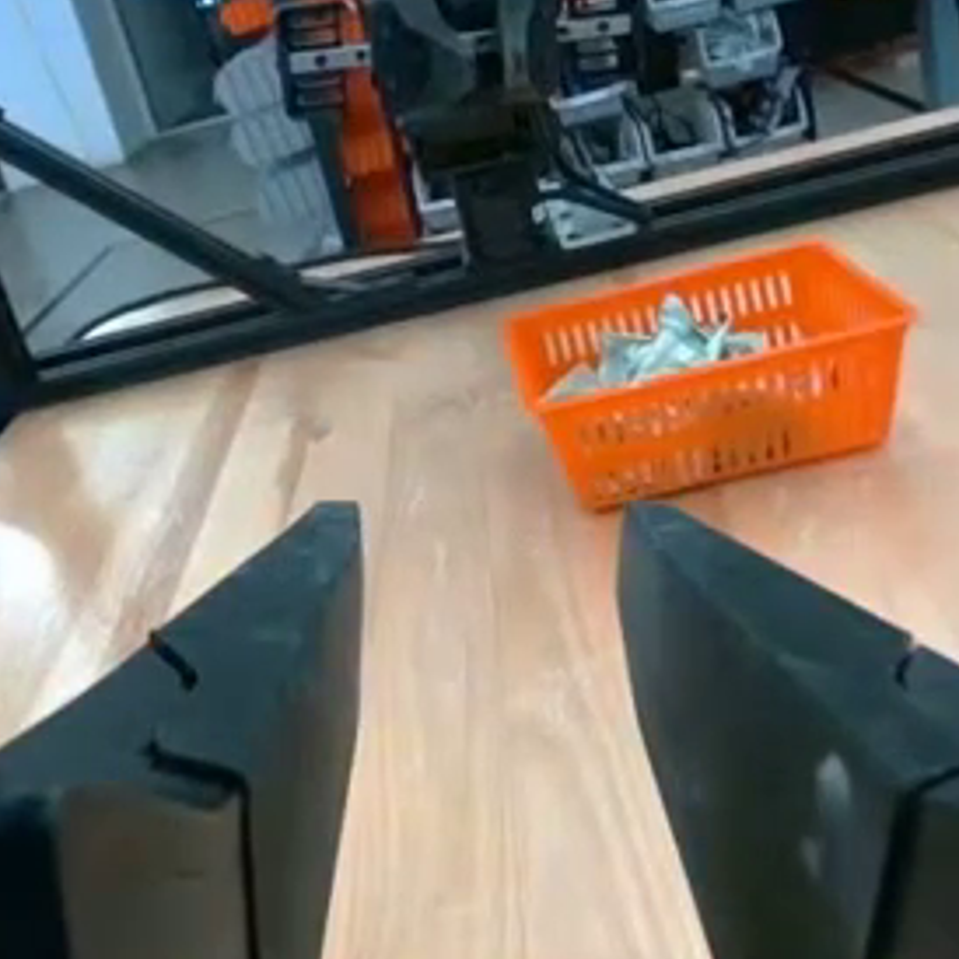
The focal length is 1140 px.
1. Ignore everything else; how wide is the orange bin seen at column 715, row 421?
14.1 cm
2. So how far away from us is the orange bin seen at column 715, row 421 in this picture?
About 43.9 cm from the camera.
